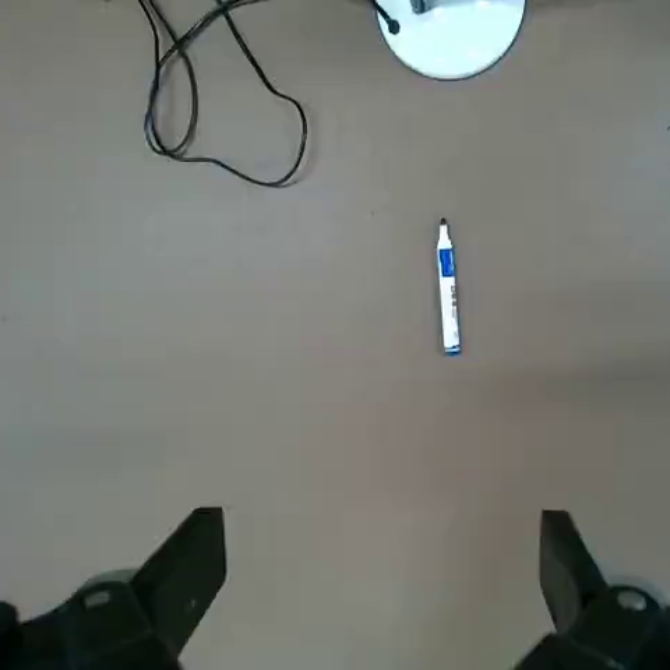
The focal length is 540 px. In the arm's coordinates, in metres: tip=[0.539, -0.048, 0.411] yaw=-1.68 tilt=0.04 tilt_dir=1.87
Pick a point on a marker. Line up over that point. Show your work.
Marker: at (444, 244)
Going straight down, the gripper lands at: (427, 335)
Error right in the picture ≈ 0.018 m
Error up in the picture ≈ 0.092 m
Picture right, in the arm's axes = (cos(yaw), sin(yaw)) = (cos(-1.68), sin(-1.68)) = (-0.109, -0.994)
Picture up, in the arm's axes = (-sin(yaw), cos(yaw)) = (0.994, -0.109)
Move = error right · picture right + error up · picture up = 0.018 · (-0.109, -0.994) + 0.092 · (0.994, -0.109) = (0.089, -0.028) m
Target = tip + move = (0.539, -0.048) + (0.089, -0.028) = (0.628, -0.076) m
Distance to move = √(0.089² + (-0.028)²) = 0.093 m
Lined up before moving (within 0.02 m)? 0.093 ≥ 0.02, so no
